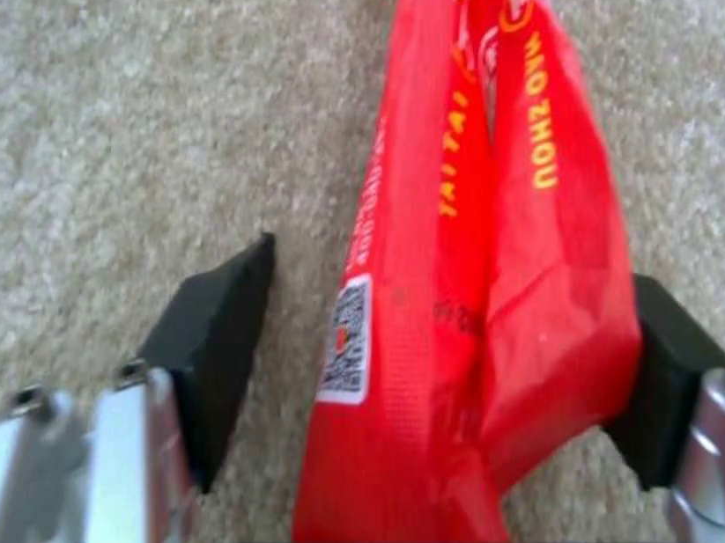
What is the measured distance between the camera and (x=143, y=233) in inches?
5.09

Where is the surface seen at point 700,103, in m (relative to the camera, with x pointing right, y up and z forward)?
(0.138, 0.052, 0.167)

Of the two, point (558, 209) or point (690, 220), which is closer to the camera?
point (558, 209)

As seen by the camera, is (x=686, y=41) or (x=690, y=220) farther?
(x=686, y=41)

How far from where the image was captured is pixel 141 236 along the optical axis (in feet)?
0.42

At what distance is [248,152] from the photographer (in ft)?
0.46

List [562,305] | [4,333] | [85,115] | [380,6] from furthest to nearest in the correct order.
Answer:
[380,6], [85,115], [4,333], [562,305]

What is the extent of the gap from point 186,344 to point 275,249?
4.9 cm

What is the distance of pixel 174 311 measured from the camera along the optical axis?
0.10 meters

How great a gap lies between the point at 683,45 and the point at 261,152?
181 millimetres

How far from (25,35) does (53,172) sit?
4.3 cm

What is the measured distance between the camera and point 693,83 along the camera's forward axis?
0.17m

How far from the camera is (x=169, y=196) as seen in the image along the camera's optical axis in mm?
133

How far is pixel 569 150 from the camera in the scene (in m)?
0.10

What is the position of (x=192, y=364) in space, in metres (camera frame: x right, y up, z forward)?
(-0.032, -0.013, 0.083)

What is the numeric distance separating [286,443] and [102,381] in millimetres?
51

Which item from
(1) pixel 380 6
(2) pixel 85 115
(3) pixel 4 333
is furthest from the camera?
(1) pixel 380 6

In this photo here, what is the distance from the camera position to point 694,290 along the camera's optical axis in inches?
5.46

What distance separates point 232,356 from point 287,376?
0.084 ft

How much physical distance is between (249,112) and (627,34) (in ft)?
0.52

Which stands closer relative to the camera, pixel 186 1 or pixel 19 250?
pixel 19 250

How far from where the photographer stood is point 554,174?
0.10 meters

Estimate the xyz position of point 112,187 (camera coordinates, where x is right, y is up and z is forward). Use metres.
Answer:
(-0.076, 0.019, 0.132)
